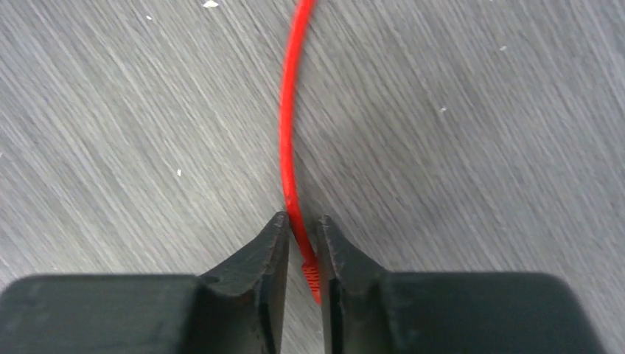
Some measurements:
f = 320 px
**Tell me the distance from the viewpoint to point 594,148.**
About 13.9 cm

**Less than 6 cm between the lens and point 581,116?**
No

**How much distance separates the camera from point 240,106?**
About 14.2 cm

